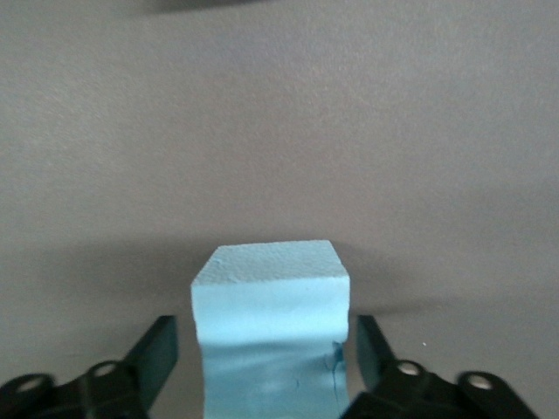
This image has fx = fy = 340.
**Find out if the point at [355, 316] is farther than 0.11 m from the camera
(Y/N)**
Y

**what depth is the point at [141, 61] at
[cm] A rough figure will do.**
The depth is 17 cm.

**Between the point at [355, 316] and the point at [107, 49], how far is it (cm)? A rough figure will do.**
19 cm

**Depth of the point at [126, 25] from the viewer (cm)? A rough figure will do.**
Roughly 17 cm.

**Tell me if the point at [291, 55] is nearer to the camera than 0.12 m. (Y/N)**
N

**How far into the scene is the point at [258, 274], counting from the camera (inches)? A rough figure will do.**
Close to 5 in.

